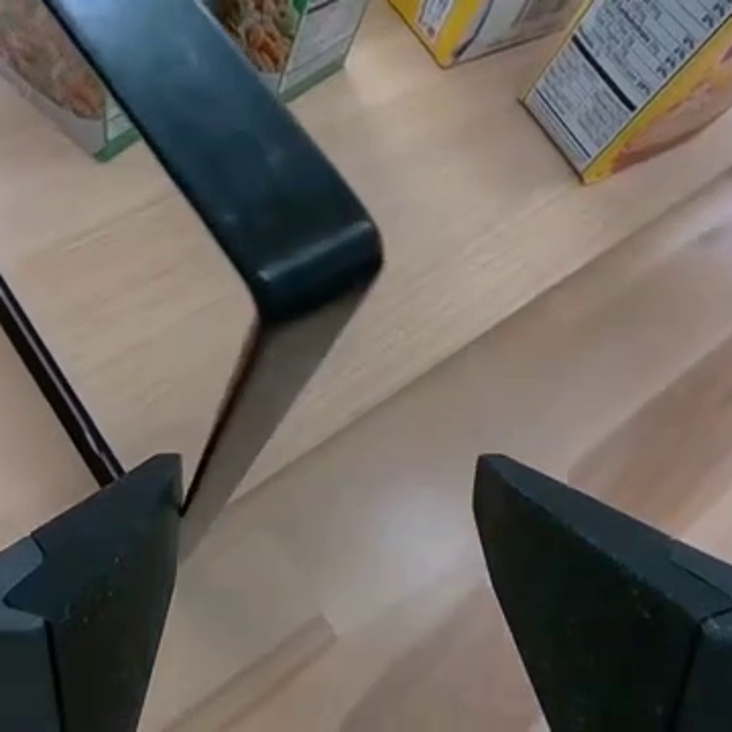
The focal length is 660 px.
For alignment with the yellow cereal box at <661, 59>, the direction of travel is right.
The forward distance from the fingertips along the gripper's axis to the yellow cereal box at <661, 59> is 5.8 in.
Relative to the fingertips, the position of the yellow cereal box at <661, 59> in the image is higher.
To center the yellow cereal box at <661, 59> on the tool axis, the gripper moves 4.7 in to the right and 3.1 in up.
